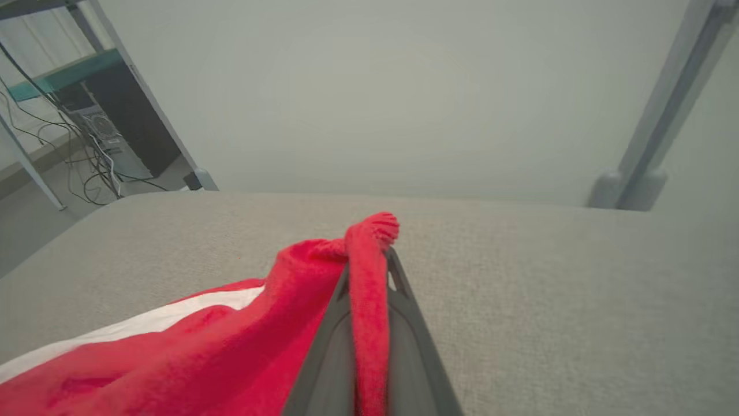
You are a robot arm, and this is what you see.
Depth to the plain pale wall at pixel (405, 86), please. Tell me briefly.
I'd estimate 0.481 m.
Need the farther of point (539, 379) and the slanting metal frame leg at pixel (652, 145) from the camera. Tell me briefly.
I'd go with the slanting metal frame leg at pixel (652, 145).
Is point (631, 66) less than 0.85 m from the camera? Return a boolean.
True
Depth ordering question: point (624, 87) in front of point (608, 174) relative to the camera? Return a boolean.
True
Checking: how far is point (164, 289) from my camera right now? Tell me briefly.
Approximately 0.262 m.
What's the range from the camera to point (489, 121)? Tell me briefly.
It's about 0.490 m away.
